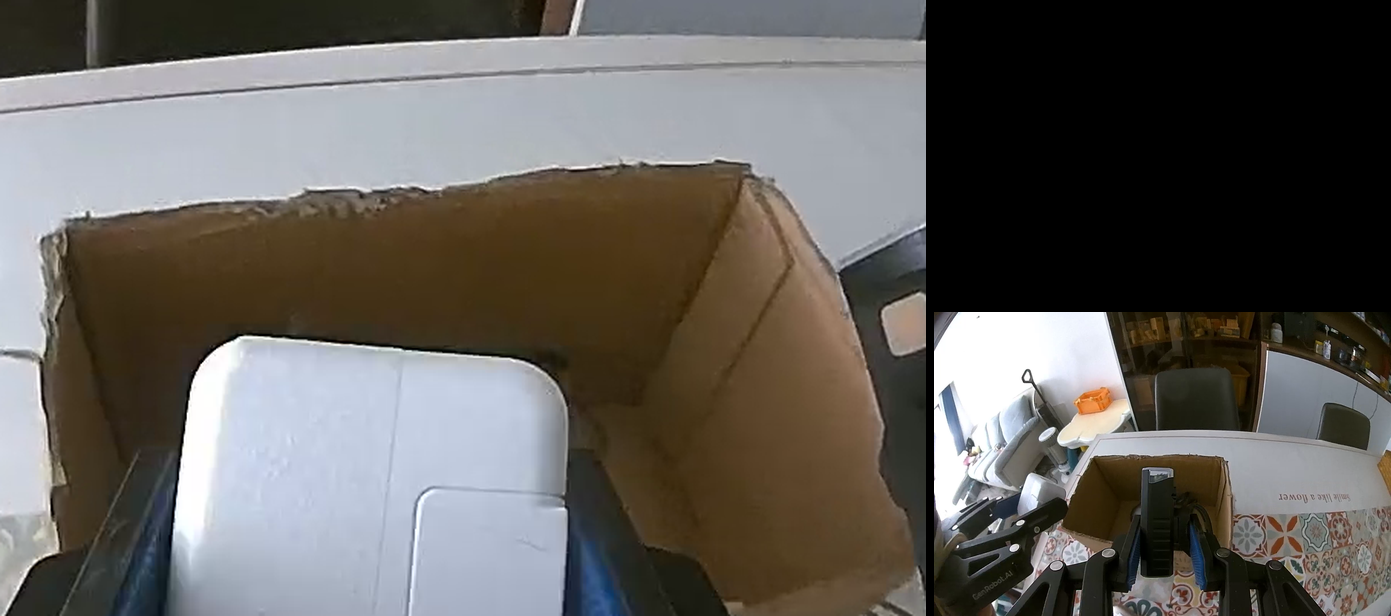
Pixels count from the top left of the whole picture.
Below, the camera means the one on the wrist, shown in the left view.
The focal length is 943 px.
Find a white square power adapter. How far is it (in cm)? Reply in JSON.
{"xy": [362, 527], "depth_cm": 9.7}
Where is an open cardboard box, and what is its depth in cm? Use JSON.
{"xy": [698, 268], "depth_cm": 33.3}
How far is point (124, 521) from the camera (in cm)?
9.9
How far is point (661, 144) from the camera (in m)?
0.55
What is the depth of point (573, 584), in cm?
9.9
